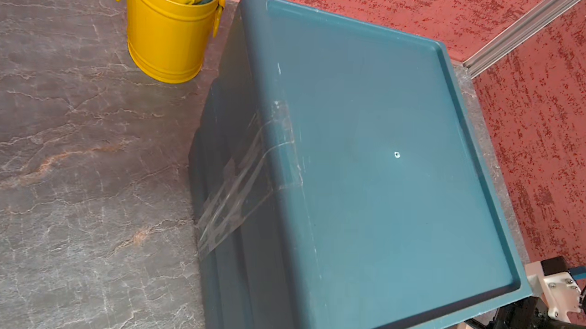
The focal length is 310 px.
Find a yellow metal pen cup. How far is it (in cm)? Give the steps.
Position in the image: (168, 27)
Edge pixels: (127, 8), (223, 8)
Span in the image = 223 − 127 = 96 px
Physical span ≈ 10.0 cm
Distance from the camera = focal length × physical span ÷ span in the image = 310 × 10.0 ÷ 96 = 32.3 cm
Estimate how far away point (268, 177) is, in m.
0.165
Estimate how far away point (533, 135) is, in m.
0.673
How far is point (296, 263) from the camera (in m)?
0.150
